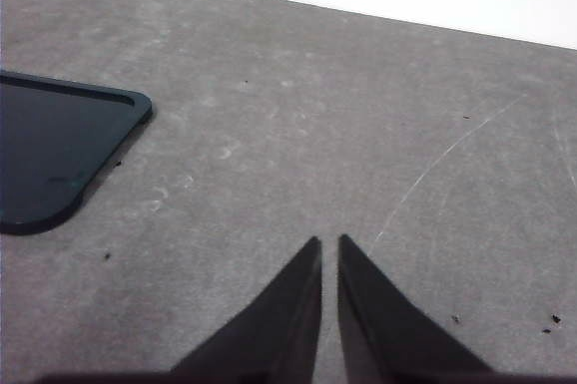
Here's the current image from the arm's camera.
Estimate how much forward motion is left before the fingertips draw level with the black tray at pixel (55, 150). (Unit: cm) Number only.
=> 18.6
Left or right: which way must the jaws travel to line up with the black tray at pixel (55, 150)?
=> left
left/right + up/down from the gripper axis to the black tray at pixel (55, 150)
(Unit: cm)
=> left 18.8, down 4.5
